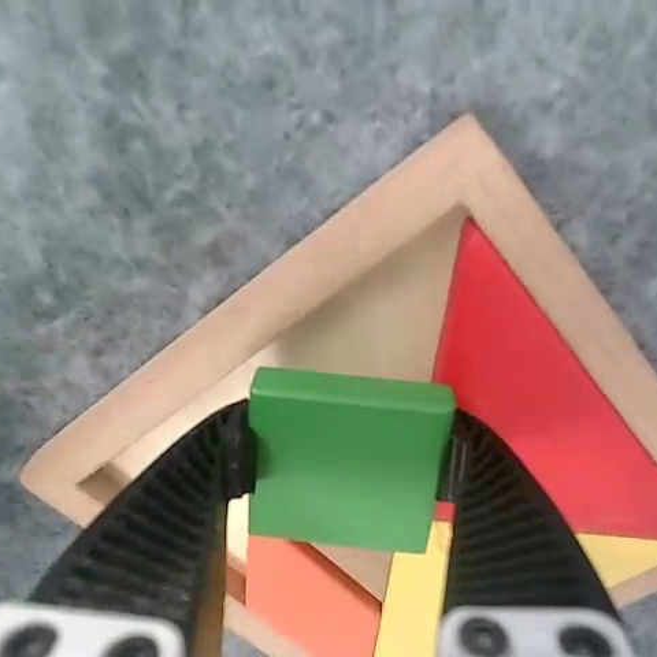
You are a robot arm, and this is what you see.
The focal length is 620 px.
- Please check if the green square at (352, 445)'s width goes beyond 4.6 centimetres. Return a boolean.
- false
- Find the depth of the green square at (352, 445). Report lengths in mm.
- 116 millimetres
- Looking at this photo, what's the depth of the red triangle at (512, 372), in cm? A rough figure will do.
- 12 centimetres
